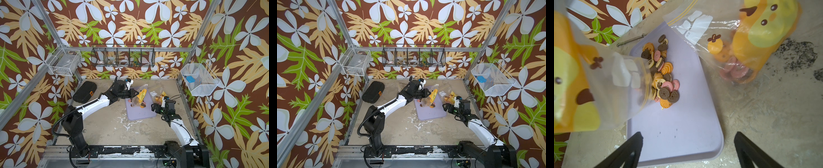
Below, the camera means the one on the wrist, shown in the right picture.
finger-to-cookies at (663, 72) gap	20.1 cm.
the tray at (677, 123) offset from gripper (L/R)	Left 2.5 cm.
forward distance from fingertips along the gripper's axis to the tray at (677, 123)	9.5 cm.
